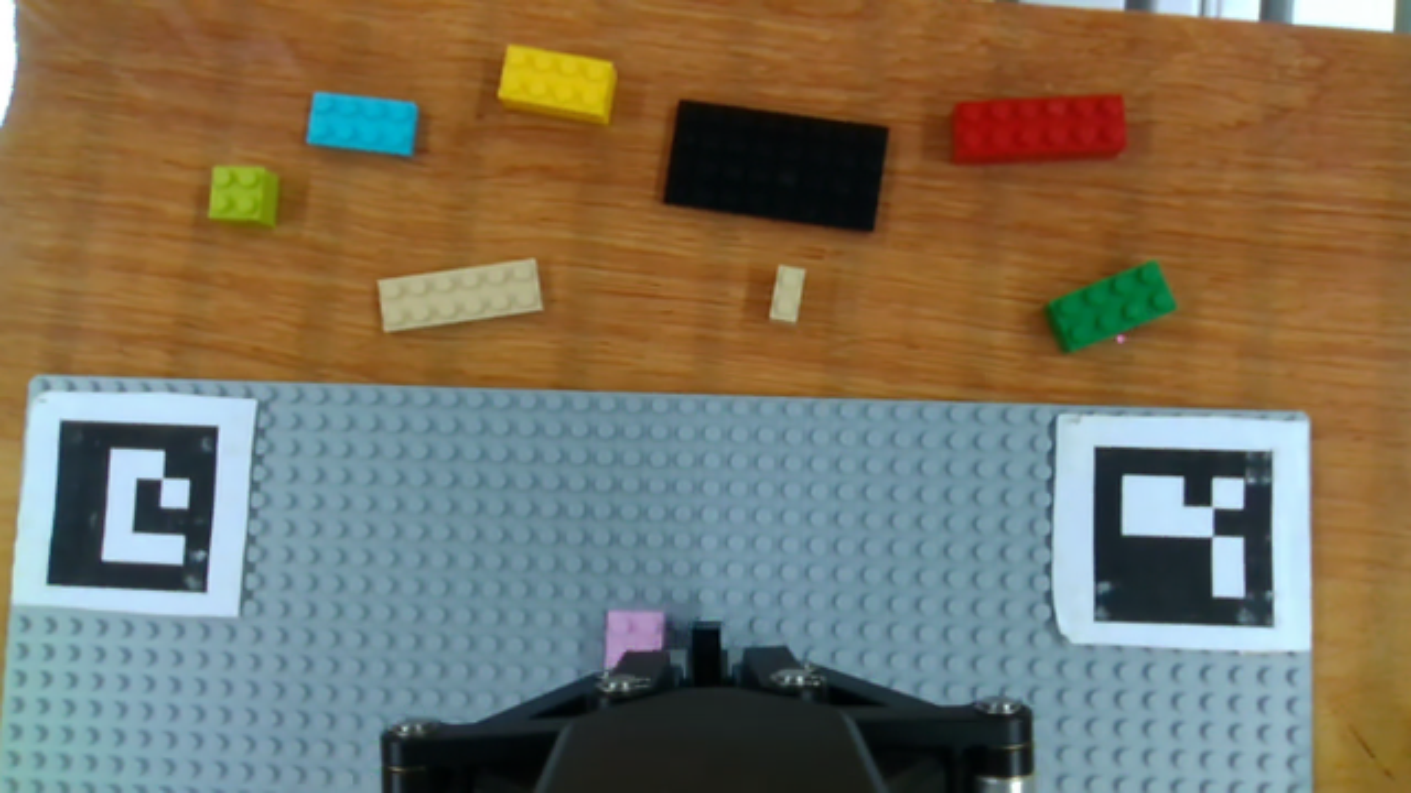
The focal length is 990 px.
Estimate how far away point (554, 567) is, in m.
0.30
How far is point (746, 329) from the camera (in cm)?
30.2
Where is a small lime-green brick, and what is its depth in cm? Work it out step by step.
Pixel: (243, 183)
Opposite edges: (213, 191), (276, 198)
Apparent span = √((276 - 213)² + (198 - 191)²) = 63 px
Real span ≈ 1.9 cm
Depth = focal length · real span / apparent span = 990 · 1.9 / 63 = 29.9 cm
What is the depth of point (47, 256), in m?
0.32
